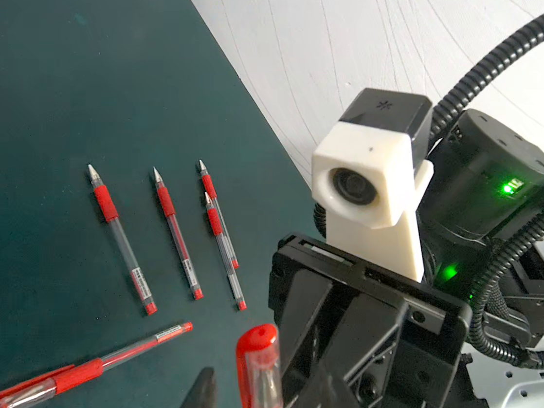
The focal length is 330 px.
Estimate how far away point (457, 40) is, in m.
0.53
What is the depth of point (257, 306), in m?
0.38
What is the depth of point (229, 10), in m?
0.67
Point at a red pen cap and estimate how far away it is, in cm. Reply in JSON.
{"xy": [258, 346], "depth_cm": 8.3}
